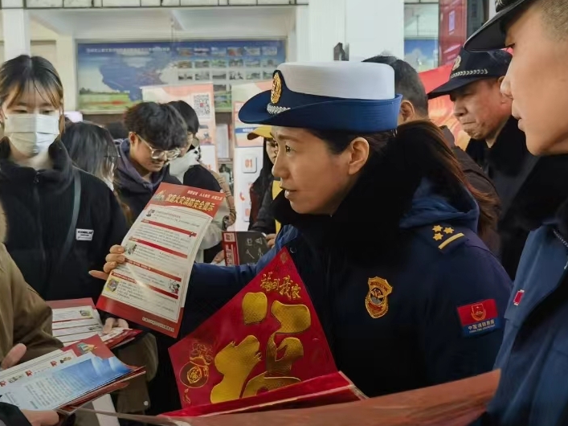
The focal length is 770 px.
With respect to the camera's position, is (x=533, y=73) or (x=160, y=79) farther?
(x=160, y=79)

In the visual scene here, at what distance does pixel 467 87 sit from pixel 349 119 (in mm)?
1644

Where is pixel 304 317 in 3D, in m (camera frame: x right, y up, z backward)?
(0.04, -0.22, -1.59)

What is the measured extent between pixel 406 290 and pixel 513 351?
68 cm

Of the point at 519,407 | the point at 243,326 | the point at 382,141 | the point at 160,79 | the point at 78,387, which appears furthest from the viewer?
the point at 160,79

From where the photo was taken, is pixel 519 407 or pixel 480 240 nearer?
pixel 519 407

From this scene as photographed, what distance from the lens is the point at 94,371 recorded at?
1.41 m

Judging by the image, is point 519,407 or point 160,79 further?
point 160,79

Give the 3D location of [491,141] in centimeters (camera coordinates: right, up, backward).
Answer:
(92, 31, -346)

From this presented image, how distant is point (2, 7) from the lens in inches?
572

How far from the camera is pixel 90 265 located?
9.26 feet

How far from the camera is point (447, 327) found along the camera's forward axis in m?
1.70

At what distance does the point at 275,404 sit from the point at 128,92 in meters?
16.8

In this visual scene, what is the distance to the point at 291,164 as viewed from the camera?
6.44ft

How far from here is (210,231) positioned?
12.8 feet

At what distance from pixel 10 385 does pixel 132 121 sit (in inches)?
122

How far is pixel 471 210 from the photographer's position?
74.3 inches

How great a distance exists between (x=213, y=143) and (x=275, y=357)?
7273mm

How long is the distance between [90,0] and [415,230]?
14.2 meters

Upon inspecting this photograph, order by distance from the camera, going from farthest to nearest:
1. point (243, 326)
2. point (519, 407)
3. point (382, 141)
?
point (382, 141) → point (243, 326) → point (519, 407)

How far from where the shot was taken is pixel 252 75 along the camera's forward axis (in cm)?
1757

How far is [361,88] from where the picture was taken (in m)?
1.95

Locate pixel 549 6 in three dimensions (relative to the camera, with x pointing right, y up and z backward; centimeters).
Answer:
(35, 27, -102)
